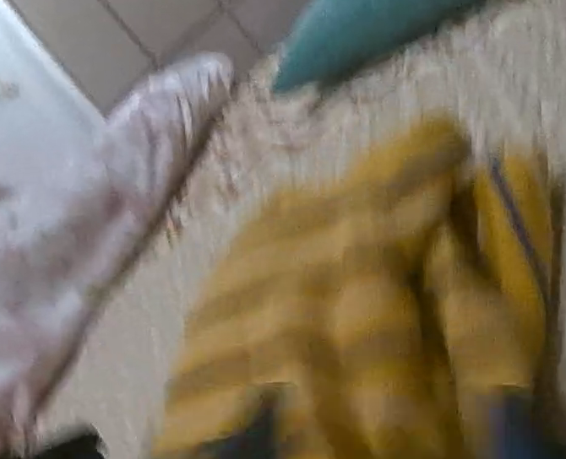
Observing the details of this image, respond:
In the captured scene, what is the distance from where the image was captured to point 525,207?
249 millimetres

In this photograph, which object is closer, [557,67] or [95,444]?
[95,444]

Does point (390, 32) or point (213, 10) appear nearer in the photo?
point (390, 32)

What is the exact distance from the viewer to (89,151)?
0.998 meters

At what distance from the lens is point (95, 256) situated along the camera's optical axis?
2.799 feet

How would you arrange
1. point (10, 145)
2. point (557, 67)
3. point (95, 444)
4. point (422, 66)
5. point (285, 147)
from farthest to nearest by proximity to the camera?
point (10, 145)
point (285, 147)
point (422, 66)
point (557, 67)
point (95, 444)

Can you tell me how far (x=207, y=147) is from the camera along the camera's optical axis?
3.941 feet

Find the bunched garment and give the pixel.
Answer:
(361,286)

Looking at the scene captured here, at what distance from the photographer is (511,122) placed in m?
0.386

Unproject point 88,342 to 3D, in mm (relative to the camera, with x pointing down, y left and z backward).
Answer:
(163, 299, -733)

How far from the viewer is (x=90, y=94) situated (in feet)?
8.130

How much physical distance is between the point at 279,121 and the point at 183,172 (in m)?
0.281

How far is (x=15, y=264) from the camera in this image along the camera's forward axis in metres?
0.774

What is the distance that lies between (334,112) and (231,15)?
170.4cm

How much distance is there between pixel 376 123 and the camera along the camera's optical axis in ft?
1.881

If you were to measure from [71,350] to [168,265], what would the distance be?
22.3 centimetres

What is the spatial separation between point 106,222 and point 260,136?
0.316 meters

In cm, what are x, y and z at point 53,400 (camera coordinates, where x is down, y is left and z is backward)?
(23.5, 34.2, -67.4)
